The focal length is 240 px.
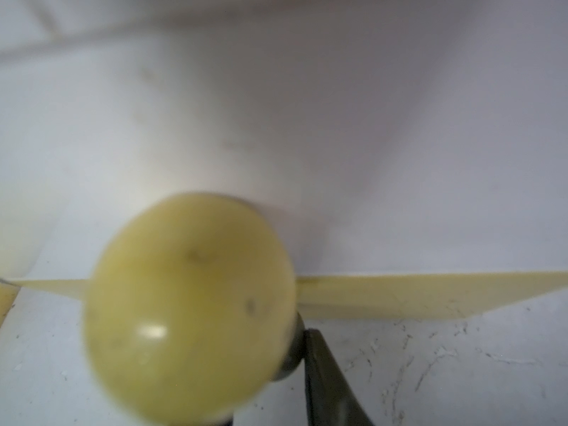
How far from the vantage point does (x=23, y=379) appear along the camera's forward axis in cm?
13.3

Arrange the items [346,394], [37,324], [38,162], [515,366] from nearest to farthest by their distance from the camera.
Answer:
[38,162] → [346,394] → [515,366] → [37,324]

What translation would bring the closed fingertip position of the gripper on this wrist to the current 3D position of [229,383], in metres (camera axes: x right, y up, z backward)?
(-0.004, 0.020, 0.053)

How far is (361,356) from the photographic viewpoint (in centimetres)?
12.3

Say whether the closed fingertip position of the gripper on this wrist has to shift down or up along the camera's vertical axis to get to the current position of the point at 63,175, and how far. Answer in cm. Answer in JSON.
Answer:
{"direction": "up", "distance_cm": 5.5}

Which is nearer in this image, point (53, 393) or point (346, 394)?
point (346, 394)

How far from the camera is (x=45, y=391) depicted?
0.423 ft

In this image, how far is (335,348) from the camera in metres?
0.126

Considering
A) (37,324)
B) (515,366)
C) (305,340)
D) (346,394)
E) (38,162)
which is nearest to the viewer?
(38,162)

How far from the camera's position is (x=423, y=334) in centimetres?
12.5

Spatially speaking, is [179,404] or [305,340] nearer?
[179,404]

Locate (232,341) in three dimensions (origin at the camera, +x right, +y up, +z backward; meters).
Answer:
(-0.009, -0.021, -0.043)

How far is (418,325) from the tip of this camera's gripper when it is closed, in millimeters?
80

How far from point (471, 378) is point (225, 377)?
0.416 feet

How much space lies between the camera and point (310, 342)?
0.087m

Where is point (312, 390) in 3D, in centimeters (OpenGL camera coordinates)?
(0.9, -5.5, -8.2)

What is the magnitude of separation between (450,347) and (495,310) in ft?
0.098

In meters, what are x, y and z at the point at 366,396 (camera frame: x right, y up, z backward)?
(0.038, -0.079, -0.116)

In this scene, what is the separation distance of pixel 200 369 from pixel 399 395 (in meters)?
0.113

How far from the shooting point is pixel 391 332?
127 mm

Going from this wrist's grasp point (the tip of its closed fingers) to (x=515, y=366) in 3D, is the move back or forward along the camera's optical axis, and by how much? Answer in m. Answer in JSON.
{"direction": "forward", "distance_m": 0.020}

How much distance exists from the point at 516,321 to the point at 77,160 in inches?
7.09

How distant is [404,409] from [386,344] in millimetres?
24

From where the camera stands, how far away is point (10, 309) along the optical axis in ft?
0.506

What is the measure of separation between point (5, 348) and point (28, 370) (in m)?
0.026

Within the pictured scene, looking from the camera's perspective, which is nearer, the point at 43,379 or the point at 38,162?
the point at 38,162

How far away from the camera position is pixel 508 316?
0.126 metres
